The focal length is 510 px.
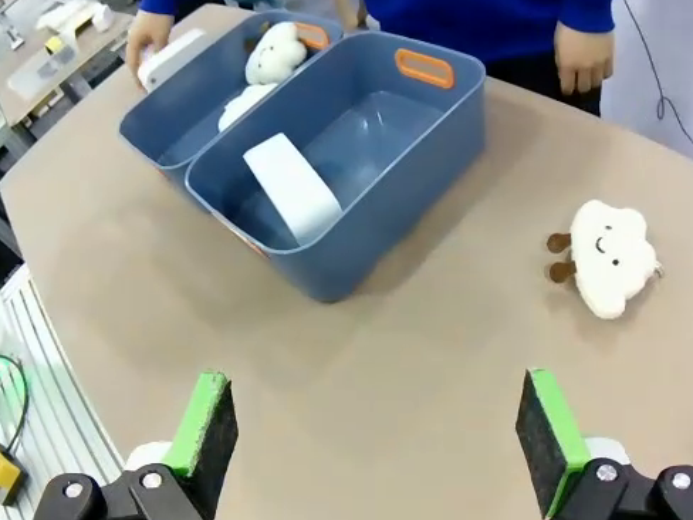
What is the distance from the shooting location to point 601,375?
36.5 cm

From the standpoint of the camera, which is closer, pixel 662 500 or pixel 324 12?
pixel 662 500

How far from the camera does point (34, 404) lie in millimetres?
728

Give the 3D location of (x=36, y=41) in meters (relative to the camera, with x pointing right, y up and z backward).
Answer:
(-1.466, 1.024, -1.964)

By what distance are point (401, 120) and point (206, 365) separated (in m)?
0.35

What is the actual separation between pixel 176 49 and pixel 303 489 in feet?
2.27

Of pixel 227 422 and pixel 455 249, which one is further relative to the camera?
pixel 455 249

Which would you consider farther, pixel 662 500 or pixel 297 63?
pixel 297 63

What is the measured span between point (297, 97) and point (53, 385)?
60.6 cm

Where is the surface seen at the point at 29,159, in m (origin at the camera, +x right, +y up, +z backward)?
(-0.636, 0.199, -0.883)

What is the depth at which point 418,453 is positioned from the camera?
378 millimetres

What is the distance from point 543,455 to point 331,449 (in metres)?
0.31

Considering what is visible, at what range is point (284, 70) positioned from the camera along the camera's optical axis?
26.28 inches

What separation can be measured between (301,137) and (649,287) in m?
0.41

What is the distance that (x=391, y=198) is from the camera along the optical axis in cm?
44.3

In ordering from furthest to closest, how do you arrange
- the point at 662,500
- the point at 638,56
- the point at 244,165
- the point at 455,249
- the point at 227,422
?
the point at 638,56
the point at 244,165
the point at 455,249
the point at 227,422
the point at 662,500

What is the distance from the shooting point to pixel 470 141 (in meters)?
0.49

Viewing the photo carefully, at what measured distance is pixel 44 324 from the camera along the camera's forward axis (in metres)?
0.82

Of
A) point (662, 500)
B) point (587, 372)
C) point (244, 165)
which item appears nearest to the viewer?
point (662, 500)

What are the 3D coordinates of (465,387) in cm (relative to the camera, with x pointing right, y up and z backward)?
(9.5, -10.2, -39.7)

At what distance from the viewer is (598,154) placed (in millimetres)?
485

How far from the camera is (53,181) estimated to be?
2.612ft

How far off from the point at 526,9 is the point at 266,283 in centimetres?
46.4
